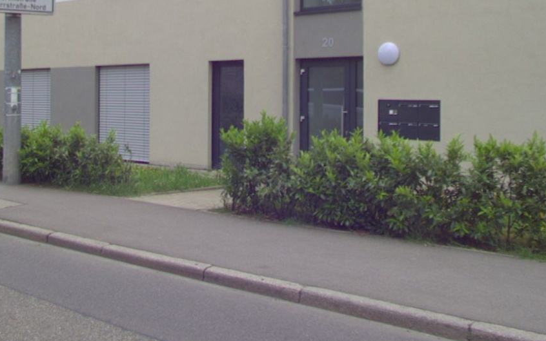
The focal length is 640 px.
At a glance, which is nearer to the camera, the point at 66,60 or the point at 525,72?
the point at 525,72

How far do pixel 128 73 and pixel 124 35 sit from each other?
97 cm

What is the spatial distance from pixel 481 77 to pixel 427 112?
3.50 ft

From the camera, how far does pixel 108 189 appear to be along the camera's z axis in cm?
1019

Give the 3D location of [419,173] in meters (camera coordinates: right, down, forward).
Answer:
(1.49, 0.01, 6.98)

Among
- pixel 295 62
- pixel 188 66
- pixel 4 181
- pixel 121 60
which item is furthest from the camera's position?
pixel 121 60

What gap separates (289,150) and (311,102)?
496 centimetres

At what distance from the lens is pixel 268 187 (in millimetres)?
8085

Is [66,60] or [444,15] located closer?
[444,15]

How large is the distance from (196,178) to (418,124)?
4.11 m

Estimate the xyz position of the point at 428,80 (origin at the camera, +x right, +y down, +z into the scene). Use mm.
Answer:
(2704, -1563, 11725)

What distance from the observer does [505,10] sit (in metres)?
11.0

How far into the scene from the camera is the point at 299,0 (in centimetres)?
1308

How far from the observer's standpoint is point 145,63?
610 inches

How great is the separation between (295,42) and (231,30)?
1676mm

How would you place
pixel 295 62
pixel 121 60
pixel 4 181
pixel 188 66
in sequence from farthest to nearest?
pixel 121 60
pixel 188 66
pixel 295 62
pixel 4 181

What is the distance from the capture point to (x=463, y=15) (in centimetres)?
1130

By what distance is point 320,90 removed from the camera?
1338cm

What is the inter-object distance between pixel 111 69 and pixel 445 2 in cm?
879

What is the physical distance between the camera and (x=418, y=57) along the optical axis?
1177 cm

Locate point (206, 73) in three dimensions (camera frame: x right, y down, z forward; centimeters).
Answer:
(-149, -212, 1446)

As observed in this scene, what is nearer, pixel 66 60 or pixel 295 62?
pixel 295 62

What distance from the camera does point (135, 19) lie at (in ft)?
51.1
